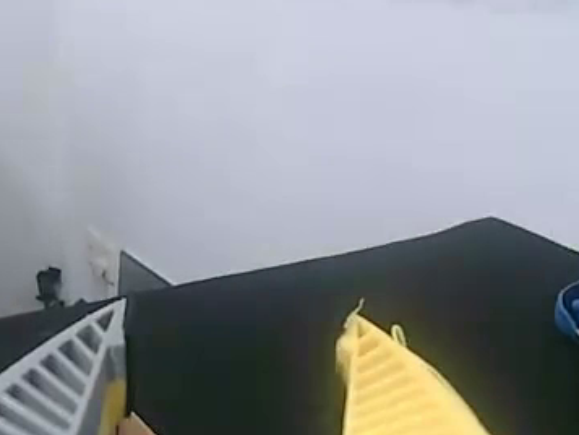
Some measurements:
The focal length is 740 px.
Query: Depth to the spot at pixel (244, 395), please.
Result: 47.7 centimeters
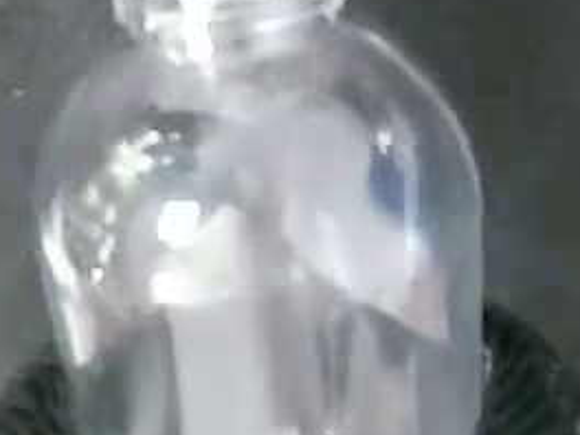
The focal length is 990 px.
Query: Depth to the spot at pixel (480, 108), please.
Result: 12.5 centimeters
